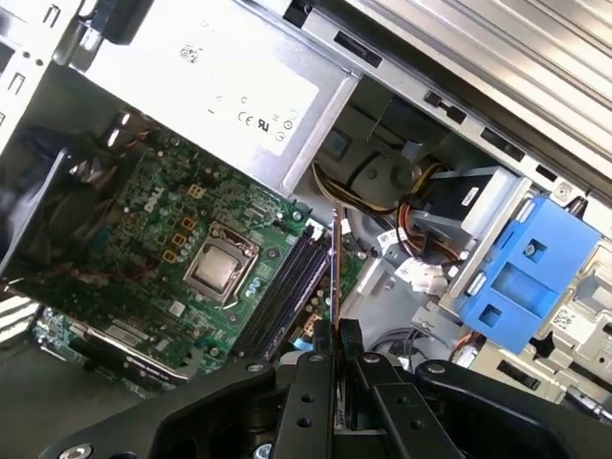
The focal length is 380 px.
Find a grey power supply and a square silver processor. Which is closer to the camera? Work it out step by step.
Grey power supply: pixel (210, 76), depth ≈ 20.5 cm
Square silver processor: pixel (223, 266), depth ≈ 35.8 cm
Compare the depths: 20.5 < 35.8
Answer: grey power supply
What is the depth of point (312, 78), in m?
0.206
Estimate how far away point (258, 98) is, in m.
0.206
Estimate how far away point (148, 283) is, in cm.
36.4
